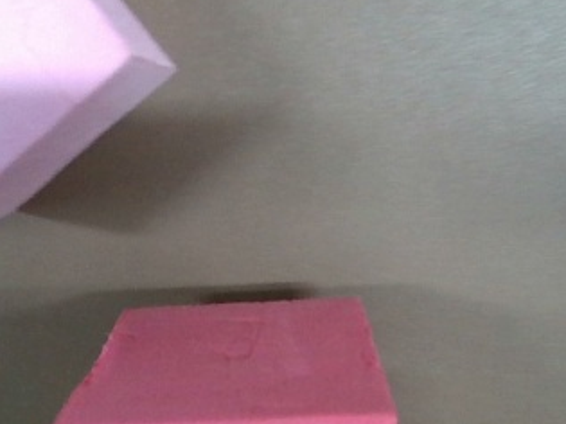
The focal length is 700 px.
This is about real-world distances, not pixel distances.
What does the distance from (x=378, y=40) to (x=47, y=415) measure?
0.14 meters

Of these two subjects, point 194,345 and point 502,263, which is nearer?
point 194,345

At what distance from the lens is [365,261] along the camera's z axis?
0.20m

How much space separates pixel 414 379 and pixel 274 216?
65mm

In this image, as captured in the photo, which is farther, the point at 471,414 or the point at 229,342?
the point at 471,414

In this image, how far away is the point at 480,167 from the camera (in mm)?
194

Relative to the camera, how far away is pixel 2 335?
7.96 inches

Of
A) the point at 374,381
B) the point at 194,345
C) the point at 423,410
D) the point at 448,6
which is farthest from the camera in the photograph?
the point at 423,410

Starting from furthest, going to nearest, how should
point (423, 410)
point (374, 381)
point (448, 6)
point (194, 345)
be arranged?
point (423, 410) > point (448, 6) > point (194, 345) > point (374, 381)

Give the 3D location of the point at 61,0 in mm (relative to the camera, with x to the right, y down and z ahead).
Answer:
(-42, -40, 132)

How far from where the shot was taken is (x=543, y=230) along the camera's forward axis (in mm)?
198

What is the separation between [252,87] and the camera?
0.624 ft

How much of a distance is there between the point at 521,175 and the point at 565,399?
0.07 metres

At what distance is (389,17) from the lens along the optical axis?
0.19 m

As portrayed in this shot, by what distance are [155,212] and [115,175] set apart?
15 millimetres

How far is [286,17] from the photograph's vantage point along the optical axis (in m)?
0.19

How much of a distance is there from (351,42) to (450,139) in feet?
0.13

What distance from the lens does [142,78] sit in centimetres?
16.2

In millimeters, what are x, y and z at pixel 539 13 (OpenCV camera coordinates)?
(70, -54, 187)

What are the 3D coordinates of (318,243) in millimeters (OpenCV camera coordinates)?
(10, 9, 198)

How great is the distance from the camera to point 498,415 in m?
0.21

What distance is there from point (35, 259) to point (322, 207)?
0.08m

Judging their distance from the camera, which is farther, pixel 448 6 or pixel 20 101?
pixel 448 6
